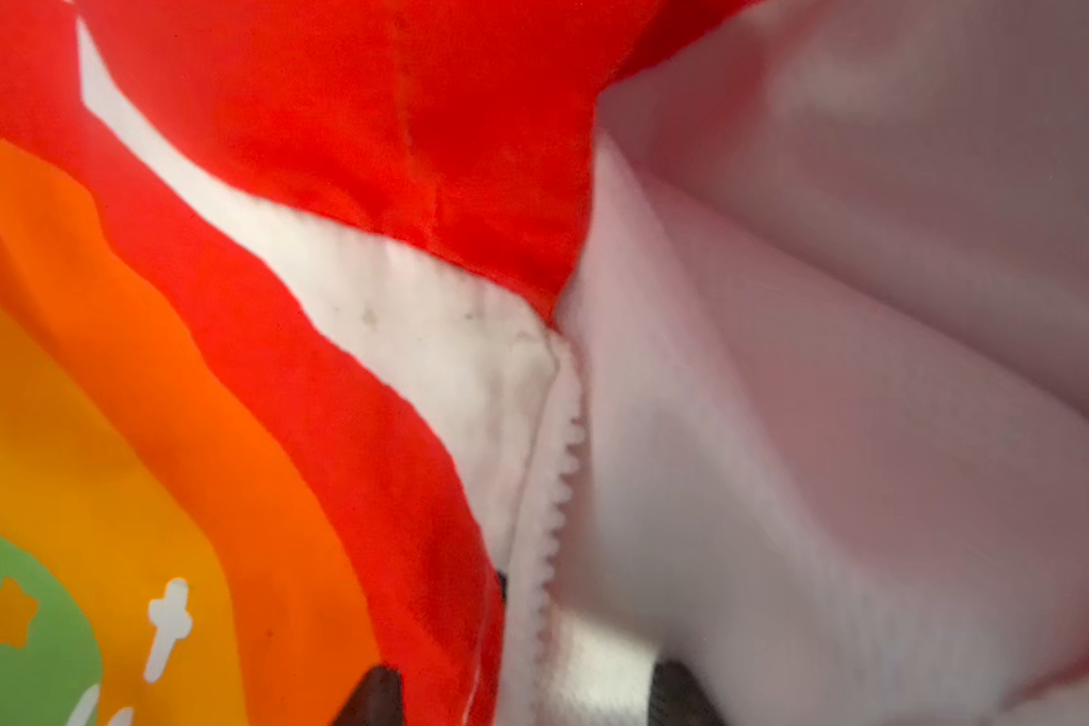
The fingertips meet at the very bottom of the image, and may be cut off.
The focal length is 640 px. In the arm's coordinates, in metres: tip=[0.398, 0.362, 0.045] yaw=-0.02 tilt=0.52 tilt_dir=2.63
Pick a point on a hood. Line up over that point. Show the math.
Hood: pixel (393, 39)
Spot straight below the gripper: (523, 690)
Gap right in the picture ≈ -0.009 m
Gap up in the picture ≈ 0.084 m
Picture right, in the arm's axes = (cos(yaw), sin(yaw)) = (cos(-0.02), sin(-0.02)) = (1.000, -0.020)
Picture up, in the arm's axes = (-sin(yaw), cos(yaw)) = (0.020, 1.000)
Move = gap right × picture right + gap up × picture up = -0.009 × (1.000, -0.020) + 0.084 × (0.020, 1.000) = (-0.007, 0.084) m
Target = tip + move = (0.398, 0.362) + (-0.007, 0.084) = (0.391, 0.446) m
Distance to move = √((-0.007)² + 0.084²) = 0.084 m
Lined up already (within 0.02 m)? 0.084 ≥ 0.02, so no
